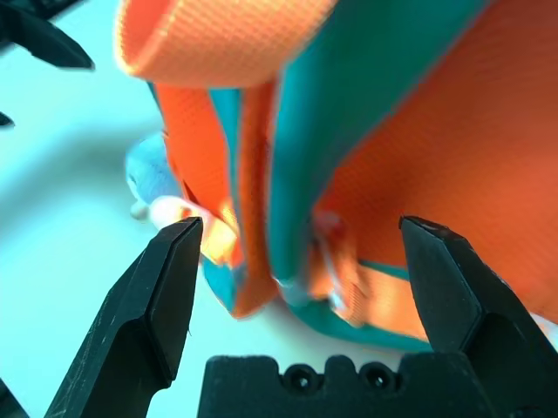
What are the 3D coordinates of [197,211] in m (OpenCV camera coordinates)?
(-0.050, 0.002, 0.224)

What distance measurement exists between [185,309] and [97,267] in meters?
0.239

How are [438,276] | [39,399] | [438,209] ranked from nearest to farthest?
[438,276] → [438,209] → [39,399]

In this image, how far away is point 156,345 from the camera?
8.2cm

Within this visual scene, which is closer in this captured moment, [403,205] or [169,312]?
[169,312]

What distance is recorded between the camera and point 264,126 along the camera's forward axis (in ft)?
0.369

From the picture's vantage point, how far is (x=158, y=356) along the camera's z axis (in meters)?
0.085

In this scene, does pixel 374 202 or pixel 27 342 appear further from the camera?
pixel 27 342

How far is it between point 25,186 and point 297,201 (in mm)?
392

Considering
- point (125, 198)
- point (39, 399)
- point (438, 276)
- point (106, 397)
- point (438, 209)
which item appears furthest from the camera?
point (125, 198)

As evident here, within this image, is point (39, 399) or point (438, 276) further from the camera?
point (39, 399)

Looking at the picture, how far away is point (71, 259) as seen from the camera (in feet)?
1.032

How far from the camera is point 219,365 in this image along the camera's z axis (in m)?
0.061

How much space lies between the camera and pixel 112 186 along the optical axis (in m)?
0.358

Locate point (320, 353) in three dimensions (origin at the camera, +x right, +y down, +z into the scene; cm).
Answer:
(3.1, 9.7, 22.8)

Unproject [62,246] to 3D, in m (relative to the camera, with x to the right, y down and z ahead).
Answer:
(-0.203, 0.036, 0.326)

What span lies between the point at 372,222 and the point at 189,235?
3.17 inches

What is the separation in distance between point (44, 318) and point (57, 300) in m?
0.017

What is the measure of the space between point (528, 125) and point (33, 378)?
0.339m

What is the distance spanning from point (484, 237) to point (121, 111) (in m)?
0.428

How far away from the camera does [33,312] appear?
289mm

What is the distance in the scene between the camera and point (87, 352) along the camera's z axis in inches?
2.78

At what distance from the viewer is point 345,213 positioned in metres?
0.154
